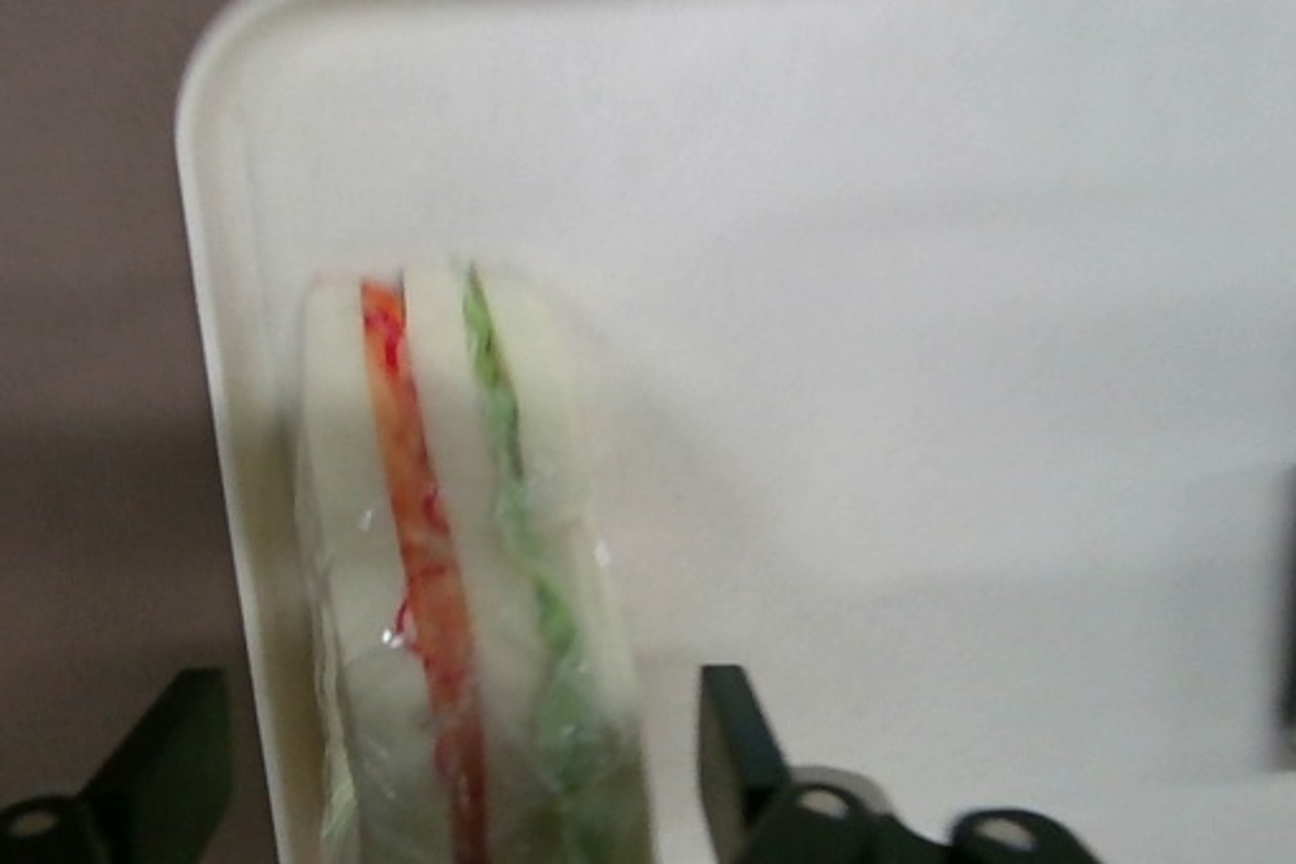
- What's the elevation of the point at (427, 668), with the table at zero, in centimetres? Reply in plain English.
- It's 6.6 cm up.
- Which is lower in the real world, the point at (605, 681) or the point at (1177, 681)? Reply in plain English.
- It's the point at (1177, 681).
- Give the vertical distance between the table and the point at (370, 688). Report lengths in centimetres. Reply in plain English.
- It's 6.7 cm up.
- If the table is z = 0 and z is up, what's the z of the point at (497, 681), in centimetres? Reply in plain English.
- Its height is 6.7 cm.
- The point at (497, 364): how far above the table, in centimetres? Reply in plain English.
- Its height is 1.7 cm.
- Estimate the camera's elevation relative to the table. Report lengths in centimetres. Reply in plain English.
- It's 21.7 cm up.
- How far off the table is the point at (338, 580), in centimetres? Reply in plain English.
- It's 5.3 cm up.
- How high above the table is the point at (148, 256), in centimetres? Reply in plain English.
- Its height is 0.0 cm.
